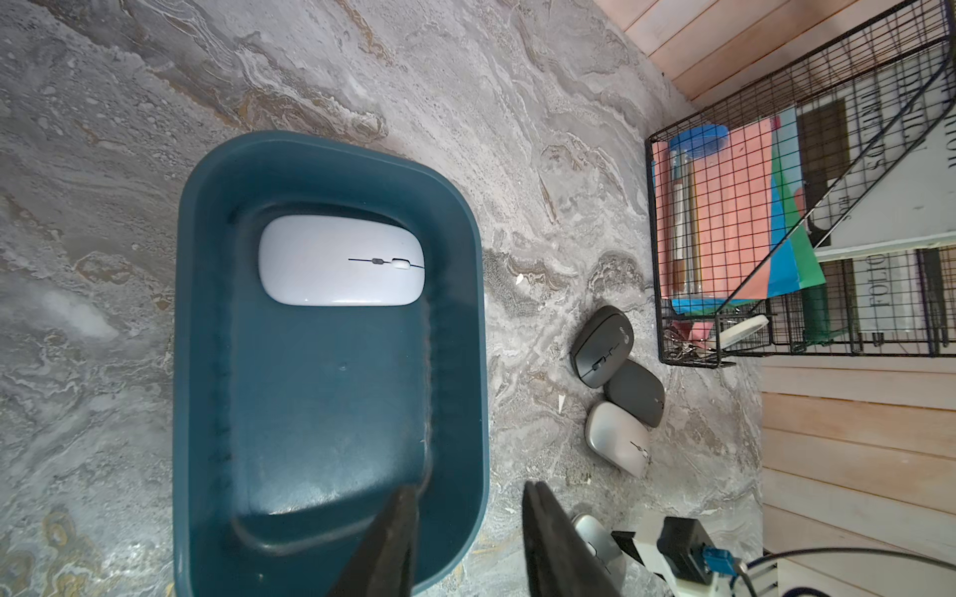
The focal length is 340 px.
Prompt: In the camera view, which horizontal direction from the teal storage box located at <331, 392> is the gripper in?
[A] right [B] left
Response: [A]

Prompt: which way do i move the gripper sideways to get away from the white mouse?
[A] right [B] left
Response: [A]

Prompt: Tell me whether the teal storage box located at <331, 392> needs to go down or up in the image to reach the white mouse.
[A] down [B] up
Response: [B]

